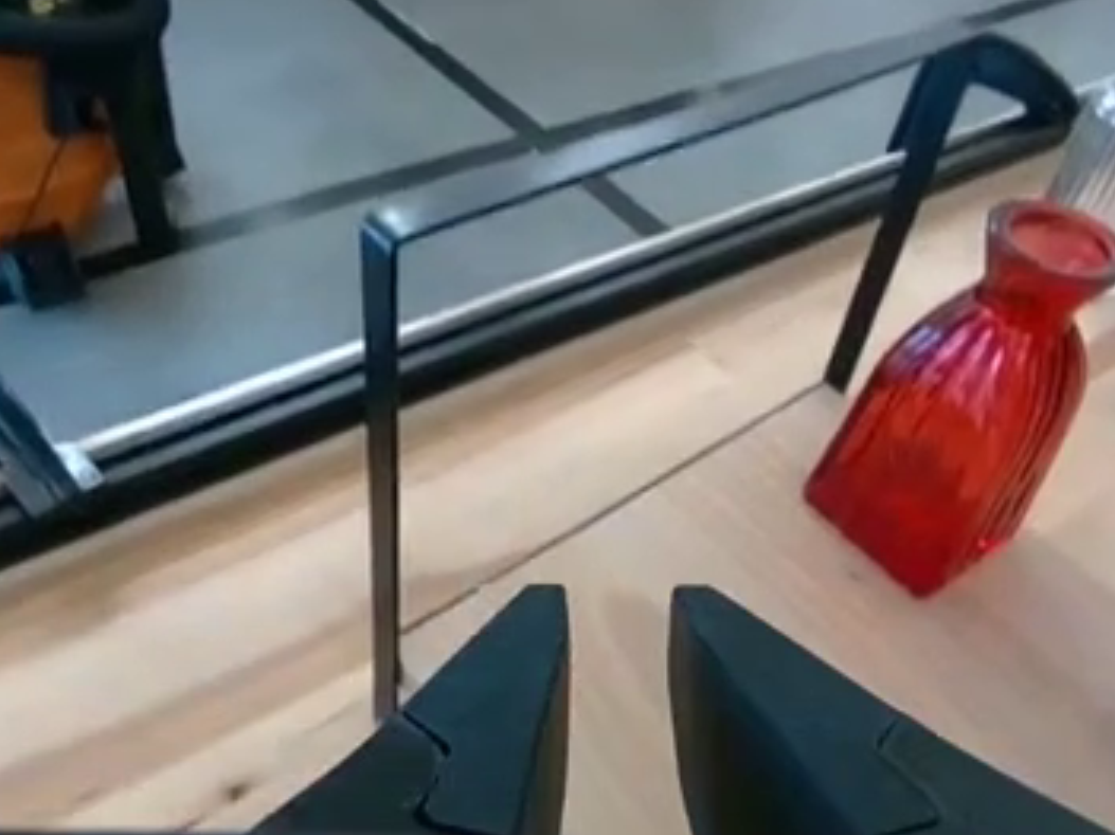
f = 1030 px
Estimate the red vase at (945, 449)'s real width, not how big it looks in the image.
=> Approximately 0.054 m
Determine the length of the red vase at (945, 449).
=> Approximately 0.116 m
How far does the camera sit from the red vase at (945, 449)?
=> Approximately 0.295 m
